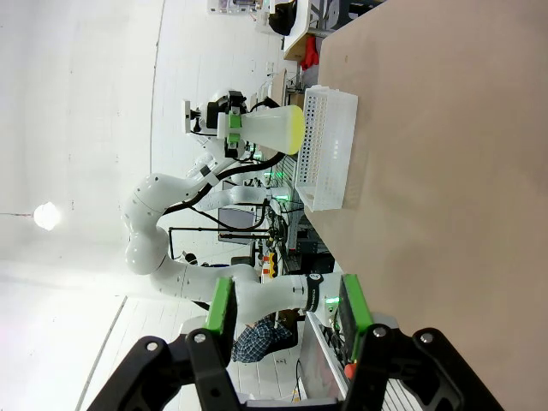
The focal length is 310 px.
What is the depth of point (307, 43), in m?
3.944
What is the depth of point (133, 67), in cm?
359.5
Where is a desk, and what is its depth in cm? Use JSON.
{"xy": [445, 171], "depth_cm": 36.2}
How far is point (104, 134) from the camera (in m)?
3.804
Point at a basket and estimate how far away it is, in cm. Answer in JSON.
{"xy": [329, 151], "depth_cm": 69.5}
